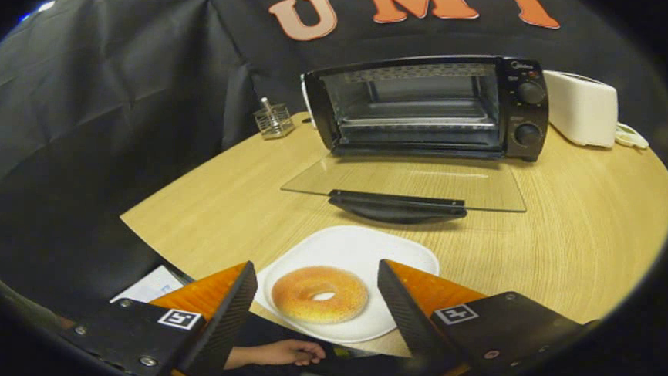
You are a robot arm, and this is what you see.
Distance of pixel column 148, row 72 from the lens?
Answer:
59.5 cm
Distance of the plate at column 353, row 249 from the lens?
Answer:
25.7 cm
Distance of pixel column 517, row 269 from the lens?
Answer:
18.2 cm
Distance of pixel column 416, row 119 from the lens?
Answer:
36.4 cm
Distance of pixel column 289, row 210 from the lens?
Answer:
36.2 cm
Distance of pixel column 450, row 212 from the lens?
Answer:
22.3 cm
